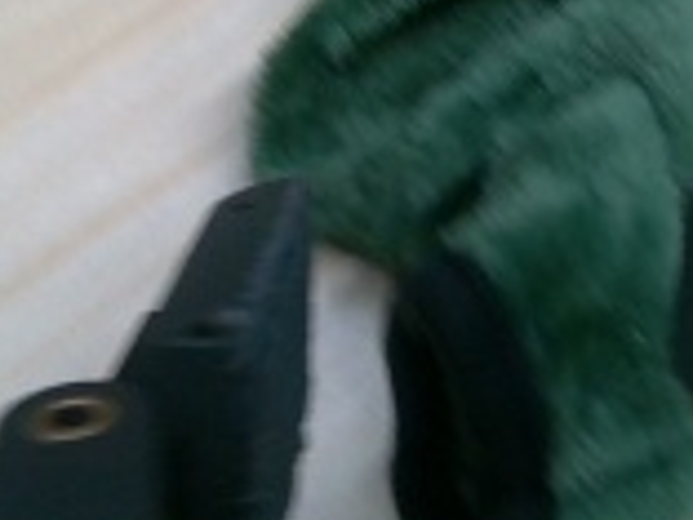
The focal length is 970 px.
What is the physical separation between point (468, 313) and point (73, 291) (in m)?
0.08

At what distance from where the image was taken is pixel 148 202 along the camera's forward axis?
7.34 inches

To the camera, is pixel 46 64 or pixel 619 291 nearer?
pixel 619 291

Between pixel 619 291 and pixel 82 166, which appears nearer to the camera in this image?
pixel 619 291

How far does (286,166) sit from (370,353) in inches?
1.49

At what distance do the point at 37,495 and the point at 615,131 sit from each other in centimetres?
10.2

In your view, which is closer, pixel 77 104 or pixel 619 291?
pixel 619 291

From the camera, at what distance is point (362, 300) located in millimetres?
177

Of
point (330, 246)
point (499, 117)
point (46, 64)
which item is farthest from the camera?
point (46, 64)

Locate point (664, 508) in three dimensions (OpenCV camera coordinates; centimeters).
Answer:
(4.7, 3.7, 14.3)

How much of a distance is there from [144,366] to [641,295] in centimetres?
8.3

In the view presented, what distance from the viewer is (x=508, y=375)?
126 mm

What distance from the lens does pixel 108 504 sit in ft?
0.20

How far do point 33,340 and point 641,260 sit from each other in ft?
0.34

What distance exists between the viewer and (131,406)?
0.233 feet

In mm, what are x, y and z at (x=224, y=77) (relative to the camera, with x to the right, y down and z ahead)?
(-25, -38, 201)

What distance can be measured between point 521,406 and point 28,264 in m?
0.10

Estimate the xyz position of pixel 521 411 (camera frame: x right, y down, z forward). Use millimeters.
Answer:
(23, 20, 128)

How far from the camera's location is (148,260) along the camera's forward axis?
0.18 metres

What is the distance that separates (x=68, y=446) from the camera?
67mm

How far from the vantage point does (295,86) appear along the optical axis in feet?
0.59

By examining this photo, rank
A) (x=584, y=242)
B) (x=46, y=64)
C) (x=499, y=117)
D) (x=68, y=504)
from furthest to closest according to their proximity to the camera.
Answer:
1. (x=46, y=64)
2. (x=499, y=117)
3. (x=584, y=242)
4. (x=68, y=504)

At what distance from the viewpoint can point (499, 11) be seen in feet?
0.57
